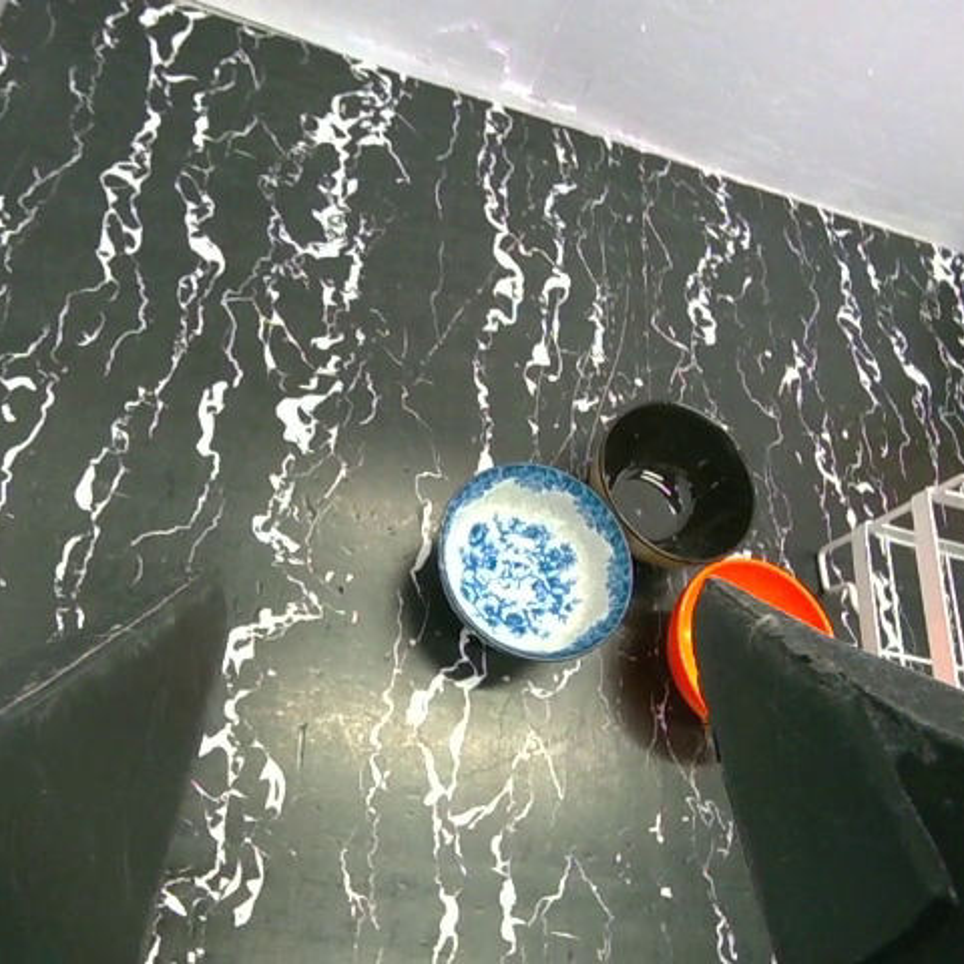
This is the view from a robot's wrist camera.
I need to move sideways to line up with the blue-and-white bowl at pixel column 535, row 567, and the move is 1.7 inches to the right.
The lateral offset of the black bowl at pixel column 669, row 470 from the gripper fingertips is 5.5 inches to the right.
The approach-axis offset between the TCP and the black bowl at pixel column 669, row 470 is 10.8 inches.
